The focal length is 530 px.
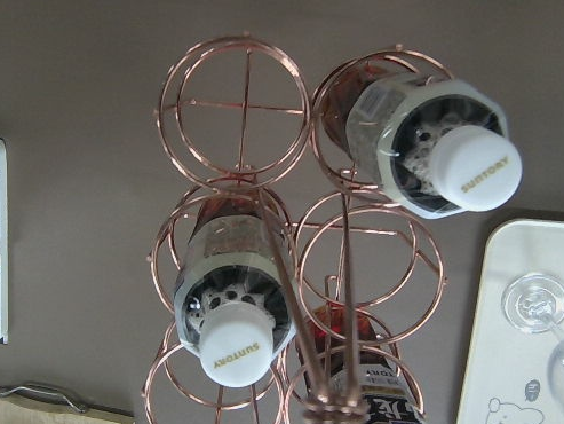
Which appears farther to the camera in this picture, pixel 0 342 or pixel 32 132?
pixel 0 342

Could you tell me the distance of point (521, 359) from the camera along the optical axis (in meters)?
0.602

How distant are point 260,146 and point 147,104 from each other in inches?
4.99

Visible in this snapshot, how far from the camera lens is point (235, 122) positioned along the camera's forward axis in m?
0.552

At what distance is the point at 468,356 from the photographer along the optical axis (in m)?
0.606

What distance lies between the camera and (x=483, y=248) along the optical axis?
570 millimetres

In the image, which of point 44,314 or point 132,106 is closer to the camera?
point 132,106

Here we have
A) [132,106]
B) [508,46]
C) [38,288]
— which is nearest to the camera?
[508,46]

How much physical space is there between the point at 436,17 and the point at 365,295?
29.7 centimetres

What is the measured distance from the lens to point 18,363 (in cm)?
66.7

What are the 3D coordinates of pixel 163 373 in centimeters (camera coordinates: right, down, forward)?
(-14.5, 19.6, 65.1)

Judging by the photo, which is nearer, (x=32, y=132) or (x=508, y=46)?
(x=508, y=46)

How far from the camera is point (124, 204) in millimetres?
590

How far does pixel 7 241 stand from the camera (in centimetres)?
61.6

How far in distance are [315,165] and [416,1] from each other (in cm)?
18.6

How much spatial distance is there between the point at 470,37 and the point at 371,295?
0.937ft

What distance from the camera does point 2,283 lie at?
62.4cm

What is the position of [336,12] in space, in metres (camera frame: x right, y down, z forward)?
(0.053, -0.193, 0.511)

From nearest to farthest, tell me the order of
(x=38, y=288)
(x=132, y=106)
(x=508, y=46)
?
1. (x=508, y=46)
2. (x=132, y=106)
3. (x=38, y=288)

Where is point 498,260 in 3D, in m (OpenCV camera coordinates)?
(0.228, 0.051, 0.570)

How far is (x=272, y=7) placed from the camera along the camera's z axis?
1.686ft

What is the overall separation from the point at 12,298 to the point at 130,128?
26.5 cm

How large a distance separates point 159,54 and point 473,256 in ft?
1.280
